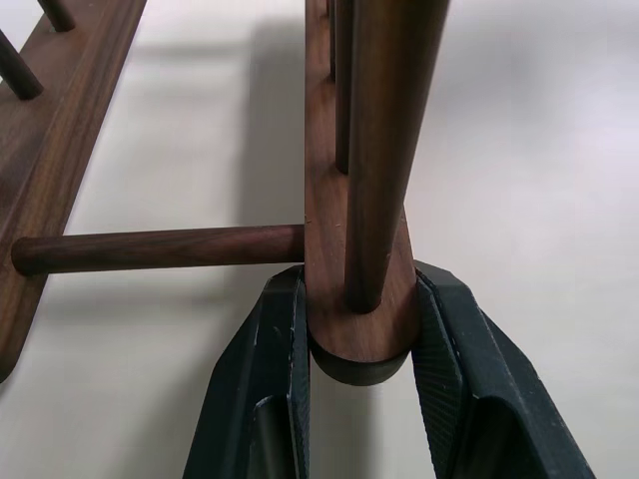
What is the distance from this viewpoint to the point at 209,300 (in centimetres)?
11.6

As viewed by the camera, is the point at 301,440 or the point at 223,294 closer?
the point at 301,440

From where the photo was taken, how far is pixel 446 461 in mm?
65

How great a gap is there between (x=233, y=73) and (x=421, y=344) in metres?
0.165

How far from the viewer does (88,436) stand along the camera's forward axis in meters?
0.094

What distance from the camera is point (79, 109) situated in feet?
0.456

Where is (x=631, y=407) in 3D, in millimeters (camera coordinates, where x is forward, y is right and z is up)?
(95, 76, -39)

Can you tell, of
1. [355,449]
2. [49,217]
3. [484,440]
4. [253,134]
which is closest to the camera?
[484,440]

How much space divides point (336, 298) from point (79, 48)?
14.4 cm

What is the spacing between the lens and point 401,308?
8.0cm

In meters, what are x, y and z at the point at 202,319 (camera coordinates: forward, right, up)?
(0.112, -0.033, -0.021)

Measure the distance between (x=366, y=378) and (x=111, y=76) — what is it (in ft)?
0.528

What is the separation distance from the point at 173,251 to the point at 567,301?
0.110 metres

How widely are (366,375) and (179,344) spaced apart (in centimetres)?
5.5

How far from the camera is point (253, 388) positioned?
61 millimetres

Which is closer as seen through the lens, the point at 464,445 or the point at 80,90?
the point at 464,445

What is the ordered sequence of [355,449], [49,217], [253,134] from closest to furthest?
[355,449] < [49,217] < [253,134]

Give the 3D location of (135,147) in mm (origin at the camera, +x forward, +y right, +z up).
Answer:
(159, -75, 40)

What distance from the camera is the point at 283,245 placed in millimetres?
98

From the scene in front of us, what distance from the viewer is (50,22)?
0.501ft

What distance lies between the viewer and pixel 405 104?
48 millimetres

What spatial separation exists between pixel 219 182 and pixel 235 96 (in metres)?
0.056
